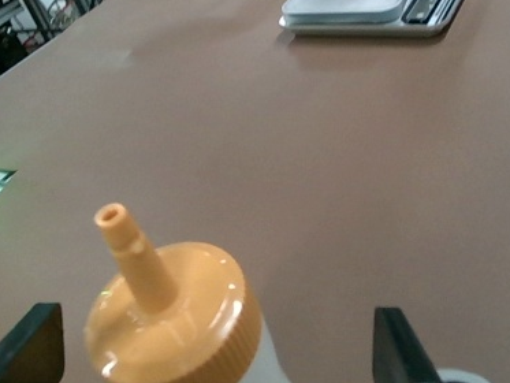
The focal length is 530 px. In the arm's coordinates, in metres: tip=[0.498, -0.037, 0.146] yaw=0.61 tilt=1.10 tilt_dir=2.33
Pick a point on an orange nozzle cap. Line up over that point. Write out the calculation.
Orange nozzle cap: pixel (175, 342)
Spot straight below the gripper: (222, 316)
Gap right in the image ~ -0.009 m
Gap up in the image ~ -0.015 m
Image right, in the arm's axes = (cos(yaw), sin(yaw)) = (cos(0.61), sin(0.61)) = (0.820, 0.573)
Image up, in the arm's axes = (-sin(yaw), cos(yaw)) = (-0.573, 0.820)
Move = gap right * image right + gap up * image up = -0.009 * (0.820, 0.573) + (-0.015) * (-0.573, 0.820) = (0.001, -0.017) m
Goal = tip + move = (0.498, -0.037) + (0.001, -0.017) = (0.499, -0.054) m
Length of the move = sqrt(0.001**2 + (-0.017)**2) = 0.017 m
Lined up before moving (within 0.02 m)? 0.017 < 0.02, so yes
